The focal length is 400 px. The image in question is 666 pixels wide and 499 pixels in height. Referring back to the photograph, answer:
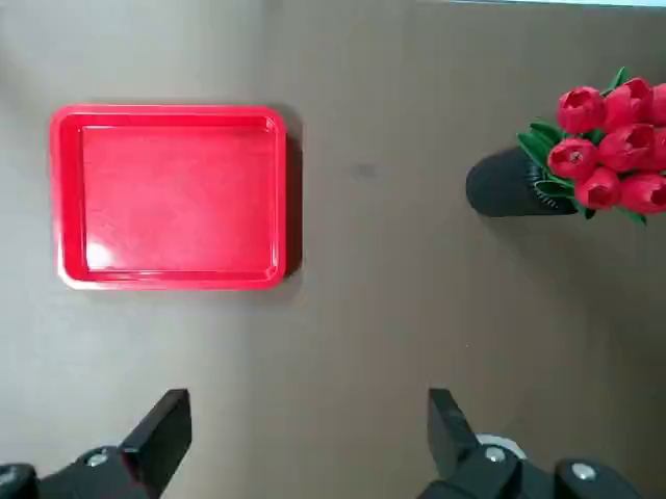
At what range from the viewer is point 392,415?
648mm

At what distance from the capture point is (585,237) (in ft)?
2.11

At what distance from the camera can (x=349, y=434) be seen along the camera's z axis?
646 mm

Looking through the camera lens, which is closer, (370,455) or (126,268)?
(126,268)

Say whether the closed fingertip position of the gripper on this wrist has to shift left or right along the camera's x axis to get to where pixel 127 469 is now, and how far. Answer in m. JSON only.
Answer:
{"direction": "left", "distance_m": 0.041}

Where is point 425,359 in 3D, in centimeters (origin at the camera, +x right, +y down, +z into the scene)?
(14.5, 17.3, 64.4)

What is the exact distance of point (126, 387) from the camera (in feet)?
2.05

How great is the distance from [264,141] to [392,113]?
0.20m

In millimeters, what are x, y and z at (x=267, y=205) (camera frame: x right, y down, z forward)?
(-101, -70, 614)

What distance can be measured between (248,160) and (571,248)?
0.53 meters

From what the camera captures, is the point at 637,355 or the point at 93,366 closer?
the point at 93,366

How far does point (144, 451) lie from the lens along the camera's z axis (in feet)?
0.35

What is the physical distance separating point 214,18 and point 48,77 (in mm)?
260

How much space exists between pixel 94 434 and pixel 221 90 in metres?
0.57

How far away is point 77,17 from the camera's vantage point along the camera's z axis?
1.918ft

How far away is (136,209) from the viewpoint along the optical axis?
0.60 m

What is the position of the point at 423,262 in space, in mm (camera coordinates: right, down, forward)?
(139, 18, 634)

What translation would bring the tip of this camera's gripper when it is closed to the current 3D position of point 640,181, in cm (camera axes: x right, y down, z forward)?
(25.0, -11.0, 15.9)

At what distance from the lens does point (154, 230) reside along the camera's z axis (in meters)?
0.61

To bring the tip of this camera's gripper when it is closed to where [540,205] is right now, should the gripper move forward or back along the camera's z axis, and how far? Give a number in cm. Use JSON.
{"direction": "forward", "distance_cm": 29.2}

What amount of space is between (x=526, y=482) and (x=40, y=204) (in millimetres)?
713

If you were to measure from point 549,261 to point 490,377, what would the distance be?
0.693 feet

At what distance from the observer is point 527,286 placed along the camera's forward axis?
0.65 m

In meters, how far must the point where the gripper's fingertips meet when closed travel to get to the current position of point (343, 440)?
0.55
